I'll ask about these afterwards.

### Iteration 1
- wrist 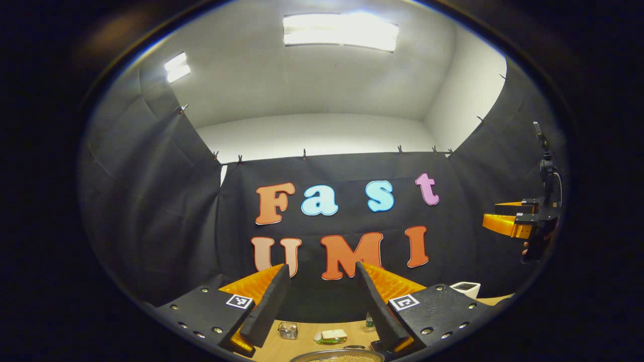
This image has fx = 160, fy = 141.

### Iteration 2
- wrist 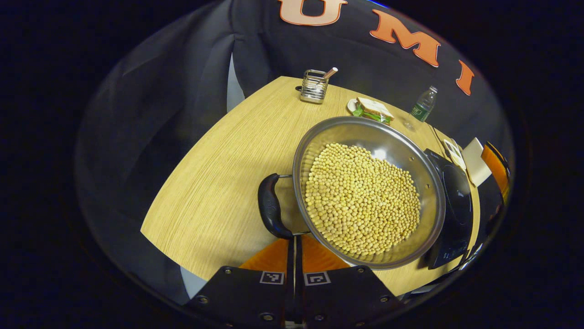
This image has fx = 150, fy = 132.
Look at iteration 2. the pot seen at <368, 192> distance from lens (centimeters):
20.8
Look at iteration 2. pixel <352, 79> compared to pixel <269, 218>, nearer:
pixel <269, 218>
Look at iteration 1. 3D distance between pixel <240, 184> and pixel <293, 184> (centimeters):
42.3
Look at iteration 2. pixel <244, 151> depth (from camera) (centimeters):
24.4
